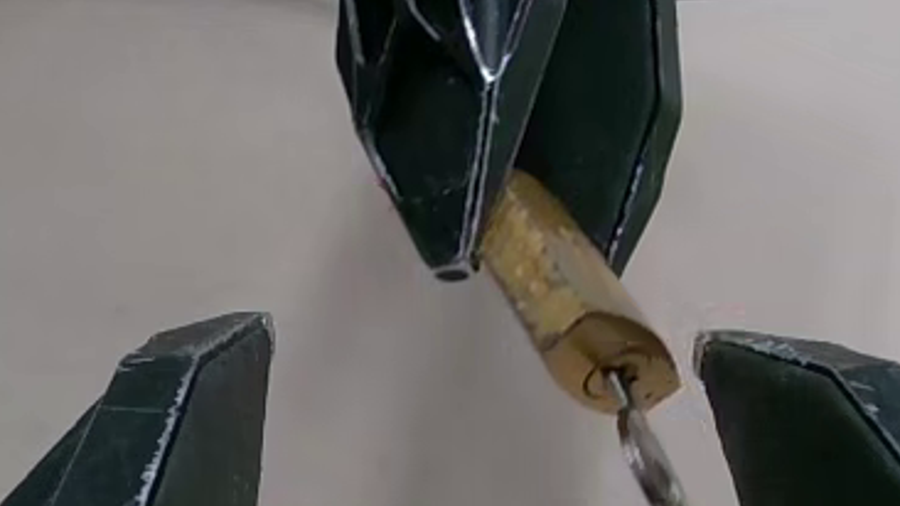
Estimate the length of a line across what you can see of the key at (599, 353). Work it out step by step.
True span ~ 1.2 cm
Endpoints: (560, 382), (645, 321)
Span in pixels = sqrt((645 - 560)**2 + (382 - 321)**2) = 105 px
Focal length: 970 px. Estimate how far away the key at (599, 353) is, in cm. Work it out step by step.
Distance = focal length * true span / span in pixels = 970 * 1.2 / 105 = 11.1 cm
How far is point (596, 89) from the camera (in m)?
0.137
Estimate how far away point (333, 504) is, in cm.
19.1
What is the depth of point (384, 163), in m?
0.108
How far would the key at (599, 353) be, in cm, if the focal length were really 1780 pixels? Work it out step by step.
Distance = focal length * true span / span in pixels = 1780 * 1.2 / 105 = 20.3 cm
